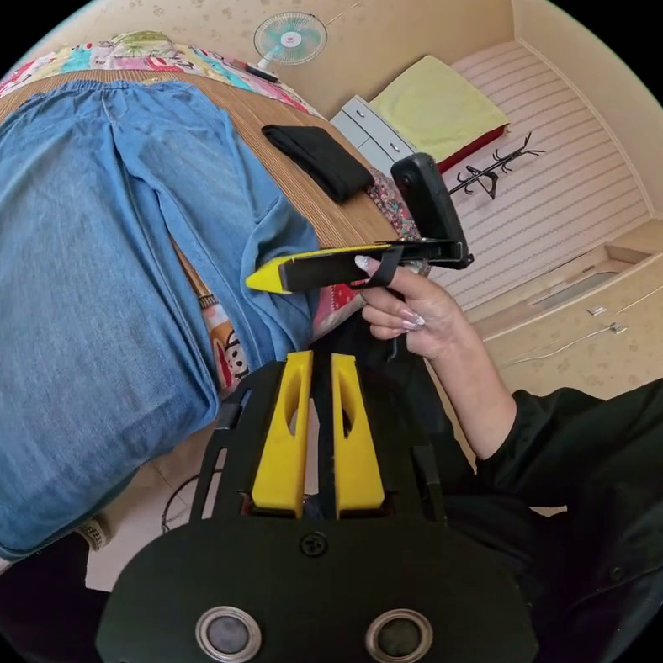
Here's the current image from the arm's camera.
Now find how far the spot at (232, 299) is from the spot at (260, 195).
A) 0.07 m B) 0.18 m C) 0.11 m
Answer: B
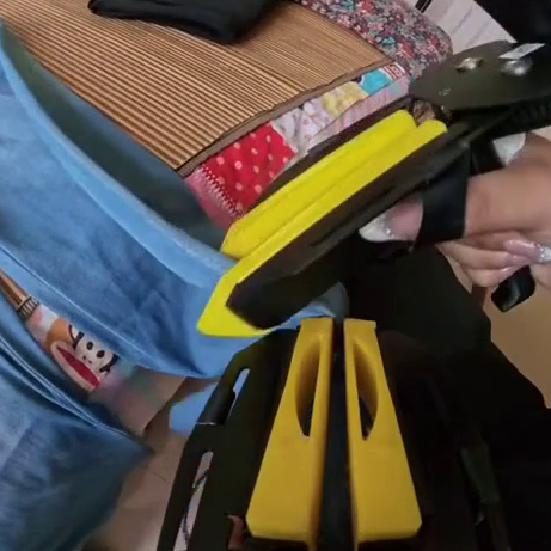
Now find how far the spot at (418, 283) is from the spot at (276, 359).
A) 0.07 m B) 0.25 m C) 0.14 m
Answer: B
